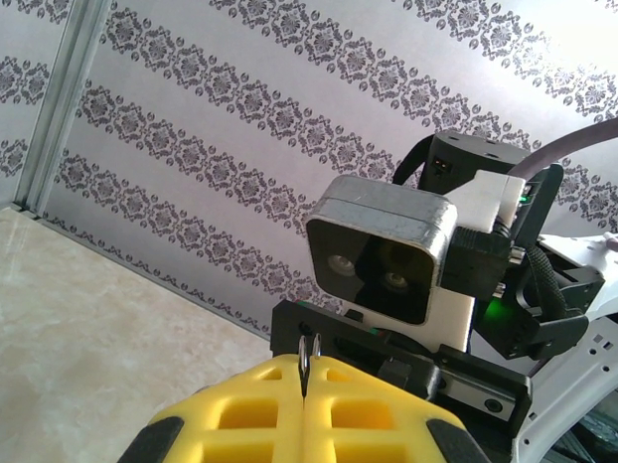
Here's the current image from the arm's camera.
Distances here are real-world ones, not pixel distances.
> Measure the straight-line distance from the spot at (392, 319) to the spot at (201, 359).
18.2 inches
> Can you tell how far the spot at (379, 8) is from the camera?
23.8 inches
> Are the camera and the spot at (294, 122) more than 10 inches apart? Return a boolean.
true
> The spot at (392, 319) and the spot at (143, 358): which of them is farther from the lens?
the spot at (143, 358)
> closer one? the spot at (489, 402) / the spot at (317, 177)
the spot at (489, 402)
